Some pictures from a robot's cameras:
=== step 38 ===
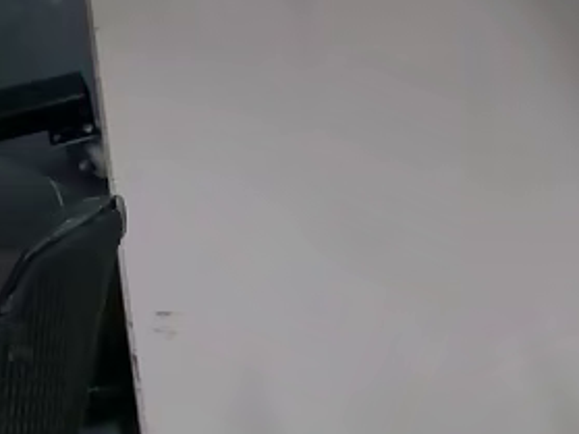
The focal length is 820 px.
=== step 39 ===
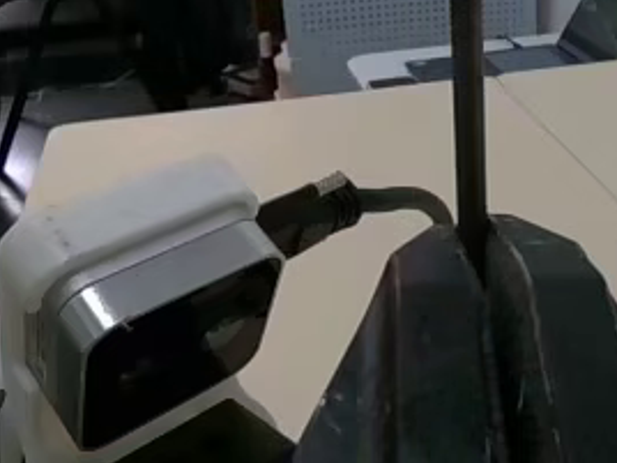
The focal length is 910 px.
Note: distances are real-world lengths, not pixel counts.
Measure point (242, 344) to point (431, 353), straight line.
About 12.3 centimeters

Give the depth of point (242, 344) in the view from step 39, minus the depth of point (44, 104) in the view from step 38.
-71.5 centimeters

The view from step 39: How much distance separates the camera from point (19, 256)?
About 15.8 centimeters

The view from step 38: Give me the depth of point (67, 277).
About 8.7 centimeters

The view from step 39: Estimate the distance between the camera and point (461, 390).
About 6.7 centimeters

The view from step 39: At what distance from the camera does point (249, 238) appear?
About 16.8 centimeters

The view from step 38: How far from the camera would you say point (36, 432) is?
About 7.8 centimeters

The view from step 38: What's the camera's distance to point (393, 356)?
About 21.6 centimeters

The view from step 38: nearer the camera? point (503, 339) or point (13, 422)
Point (13, 422)

